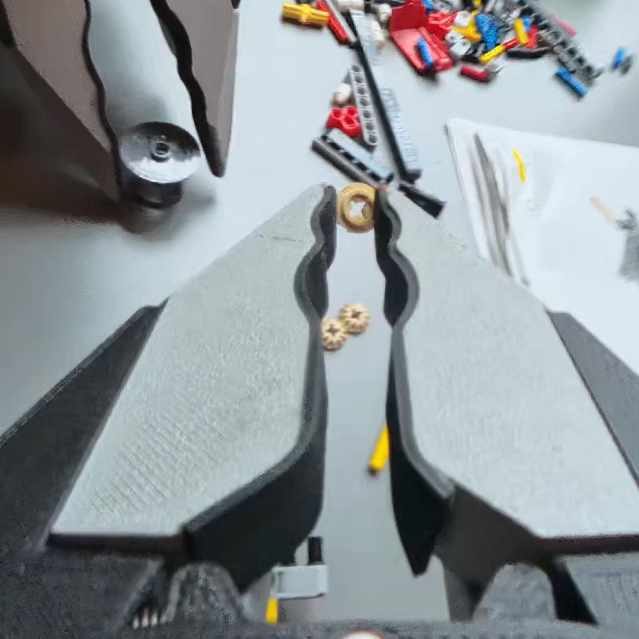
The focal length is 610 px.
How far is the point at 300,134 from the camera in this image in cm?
28.4

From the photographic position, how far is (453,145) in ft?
1.010

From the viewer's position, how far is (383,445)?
8.84 inches

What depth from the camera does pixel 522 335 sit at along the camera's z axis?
0.090m

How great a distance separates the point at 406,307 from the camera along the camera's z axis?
0.102 metres

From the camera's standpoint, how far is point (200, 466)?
2.93 inches

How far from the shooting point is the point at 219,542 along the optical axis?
0.227 feet

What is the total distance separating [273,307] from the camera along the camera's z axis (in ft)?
0.319

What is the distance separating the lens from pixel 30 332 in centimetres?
21.1
